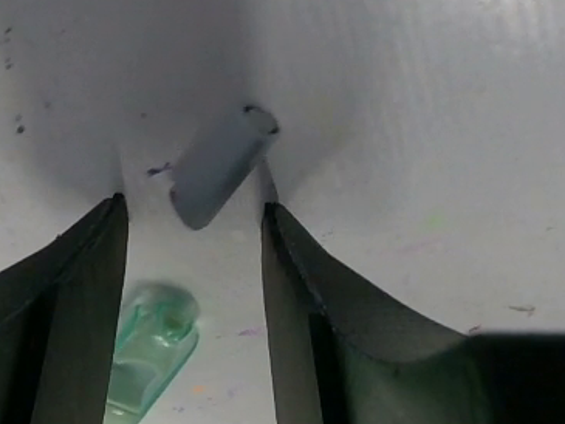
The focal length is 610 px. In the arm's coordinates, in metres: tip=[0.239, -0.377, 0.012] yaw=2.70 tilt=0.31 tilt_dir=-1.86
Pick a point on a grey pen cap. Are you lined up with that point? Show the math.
Grey pen cap: pixel (222, 166)
Going straight down, the gripper lands at: (195, 211)
Error right in the image: about 0.007 m
Error up in the image: about 0.014 m
Image right, in the arm's axes = (cos(yaw), sin(yaw)) = (cos(2.70), sin(2.70)) = (-0.904, 0.427)
Image up, in the arm's axes = (-sin(yaw), cos(yaw)) = (-0.427, -0.904)
Move = error right * image right + error up * image up = 0.007 * (-0.904, 0.427) + 0.014 * (-0.427, -0.904) = (-0.012, -0.010) m
Goal = tip + move = (0.239, -0.377) + (-0.012, -0.010) = (0.227, -0.387) m
Length of the move = sqrt((-0.012)^2 + (-0.010)^2) = 0.016 m
Lined up (within 0.02 m)? 0.016 < 0.02, so yes
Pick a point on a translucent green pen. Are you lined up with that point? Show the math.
Translucent green pen: pixel (141, 362)
Going straight down, the gripper lands at: (195, 211)
Error right in the image: about -0.015 m
Error up in the image: about -0.047 m
Image right, in the arm's axes = (cos(yaw), sin(yaw)) = (cos(2.70), sin(2.70)) = (-0.904, 0.427)
Image up, in the arm's axes = (-sin(yaw), cos(yaw)) = (-0.427, -0.904)
Move = error right * image right + error up * image up = -0.015 * (-0.904, 0.427) + (-0.047) * (-0.427, -0.904) = (0.034, 0.036) m
Goal = tip + move = (0.239, -0.377) + (0.034, 0.036) = (0.273, -0.341) m
Length of the move = sqrt(0.034^2 + 0.036^2) = 0.050 m
Lined up (within 0.02 m)? 0.050 >= 0.02, so no
